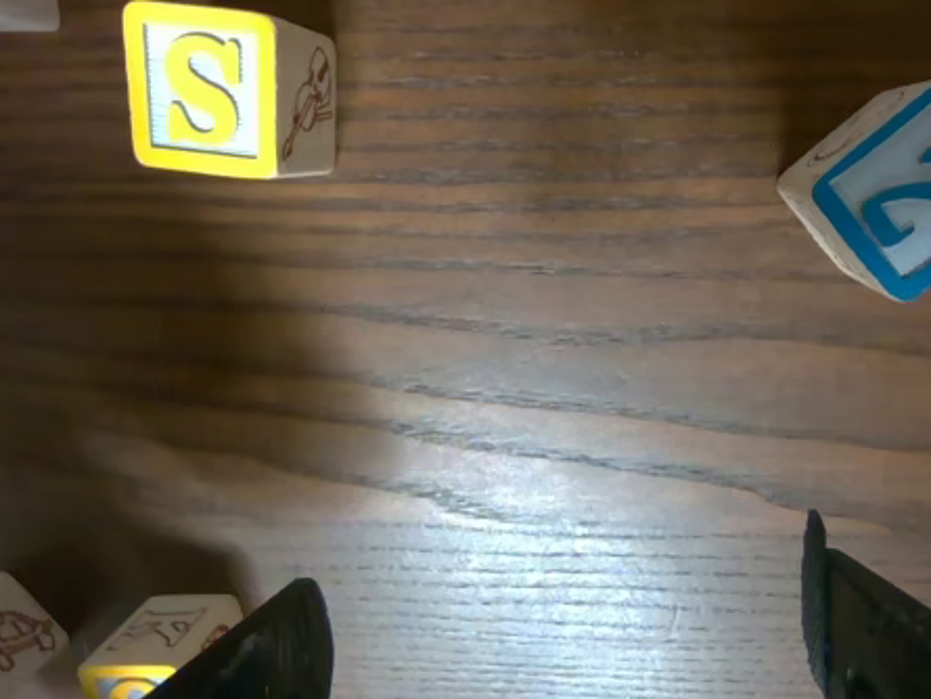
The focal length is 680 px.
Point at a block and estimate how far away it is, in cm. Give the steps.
Position in the image: (231, 72)
Opposite edges: (130, 91), (335, 91)
Size in the image = 335 - 130 = 205 px
Real size ≈ 4.0 cm
Distance = focal length × real size / size in the image = 680 × 4.0 / 205 = 13.3 cm
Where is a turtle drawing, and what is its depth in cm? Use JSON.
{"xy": [3, 635], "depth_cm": 19.8}
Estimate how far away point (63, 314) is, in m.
0.179
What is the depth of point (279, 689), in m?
0.078
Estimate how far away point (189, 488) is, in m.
0.192
